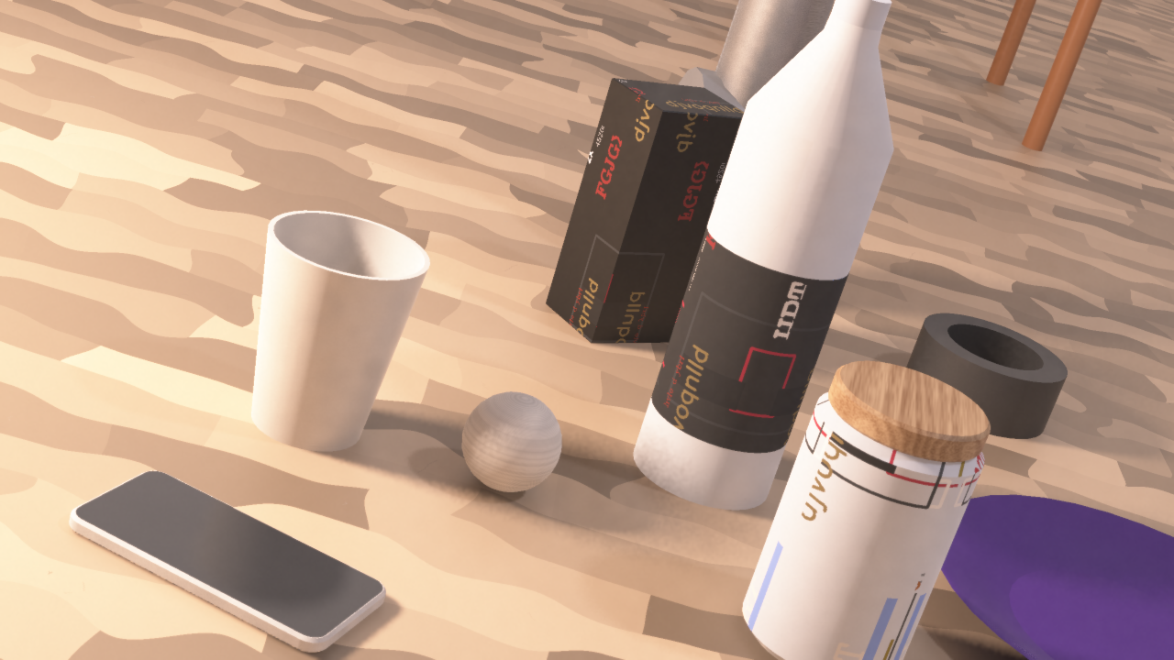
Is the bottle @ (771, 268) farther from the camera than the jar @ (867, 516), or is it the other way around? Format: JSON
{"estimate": "bottle"}
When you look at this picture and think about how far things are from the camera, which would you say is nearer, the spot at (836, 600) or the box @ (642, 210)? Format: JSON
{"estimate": "spot at (836, 600)"}
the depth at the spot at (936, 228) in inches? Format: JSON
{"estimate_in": 68.5}
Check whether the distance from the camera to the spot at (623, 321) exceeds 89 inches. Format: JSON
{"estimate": false}
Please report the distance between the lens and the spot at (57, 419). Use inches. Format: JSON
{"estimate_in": 35.7}
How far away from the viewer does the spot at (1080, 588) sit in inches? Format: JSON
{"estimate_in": 41.7}
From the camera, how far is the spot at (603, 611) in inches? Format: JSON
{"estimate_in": 34.8}
